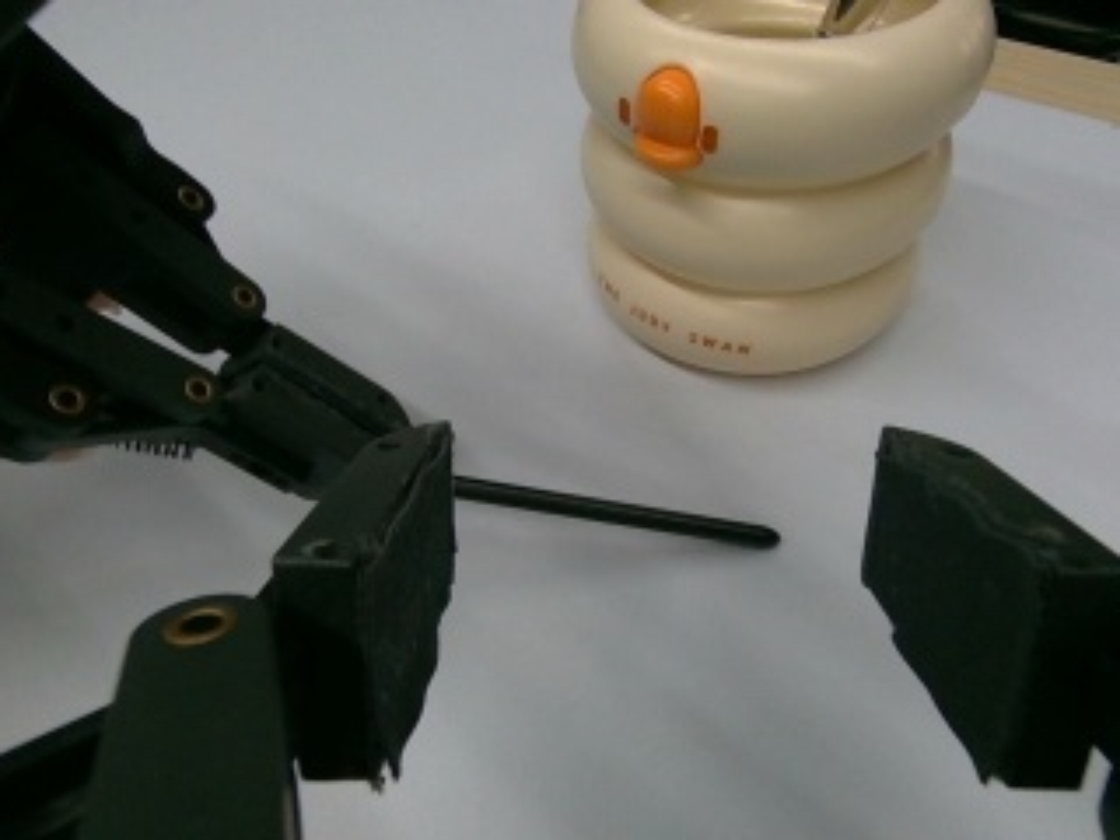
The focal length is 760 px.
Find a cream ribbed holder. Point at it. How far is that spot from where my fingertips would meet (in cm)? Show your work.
Where the fingertips would meet: pixel (647, 464), depth ≈ 11.2 cm
Cream ribbed holder: pixel (771, 148), depth ≈ 16.6 cm
Forward = object depth − fingertip depth = 16.6 − 11.2 = 5.4 cm
Right of the fingertips ≈ 3.2 cm
Down from the fingertips ≈ -6.6 cm
Total distance = √(forward² + right² + down²) = √(5.4² + 3.2² + (-6.6)²) = 9.1 cm
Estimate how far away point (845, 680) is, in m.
0.17
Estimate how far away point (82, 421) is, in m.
0.13
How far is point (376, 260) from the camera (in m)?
0.28
